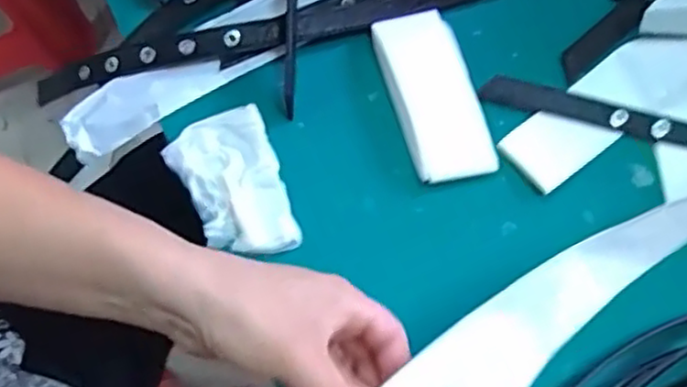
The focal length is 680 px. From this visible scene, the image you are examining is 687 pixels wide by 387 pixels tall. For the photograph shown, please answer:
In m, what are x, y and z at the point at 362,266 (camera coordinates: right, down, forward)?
(0.012, 0.047, 0.436)

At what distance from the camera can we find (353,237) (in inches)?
17.27

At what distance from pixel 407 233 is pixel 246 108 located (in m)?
0.133

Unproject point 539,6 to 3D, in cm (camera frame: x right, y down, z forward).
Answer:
(14.2, -13.5, 49.2)

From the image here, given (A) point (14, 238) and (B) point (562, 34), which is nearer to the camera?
(A) point (14, 238)

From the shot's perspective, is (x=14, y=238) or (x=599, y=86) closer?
(x=14, y=238)

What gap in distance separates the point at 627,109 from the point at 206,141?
0.288 m

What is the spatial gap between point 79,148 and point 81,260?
16.7 cm

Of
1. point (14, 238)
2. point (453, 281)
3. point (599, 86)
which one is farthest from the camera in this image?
point (599, 86)

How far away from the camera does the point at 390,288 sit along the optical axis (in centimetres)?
43.3

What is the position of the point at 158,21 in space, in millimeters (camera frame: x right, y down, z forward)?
(-125, -116, 459)

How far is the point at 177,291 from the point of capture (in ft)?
0.982

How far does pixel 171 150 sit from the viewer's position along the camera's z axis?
1.442ft

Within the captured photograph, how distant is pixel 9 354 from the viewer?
19.07 inches

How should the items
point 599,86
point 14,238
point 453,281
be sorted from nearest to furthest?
point 14,238, point 453,281, point 599,86

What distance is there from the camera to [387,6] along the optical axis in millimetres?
481

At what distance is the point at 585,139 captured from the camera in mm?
462

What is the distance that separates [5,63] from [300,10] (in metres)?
0.911

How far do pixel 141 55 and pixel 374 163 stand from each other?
0.566ft

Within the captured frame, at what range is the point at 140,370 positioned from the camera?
2.031ft

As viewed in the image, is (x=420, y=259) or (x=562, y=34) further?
(x=562, y=34)

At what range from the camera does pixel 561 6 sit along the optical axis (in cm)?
49.1

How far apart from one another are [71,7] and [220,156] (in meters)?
0.841
